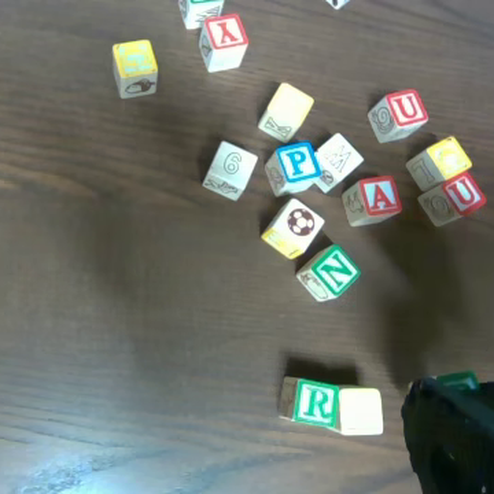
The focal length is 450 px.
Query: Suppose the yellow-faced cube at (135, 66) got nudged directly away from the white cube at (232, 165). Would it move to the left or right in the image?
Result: Left
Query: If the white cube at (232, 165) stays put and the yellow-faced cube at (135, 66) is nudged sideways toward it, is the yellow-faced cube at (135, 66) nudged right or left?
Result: Right
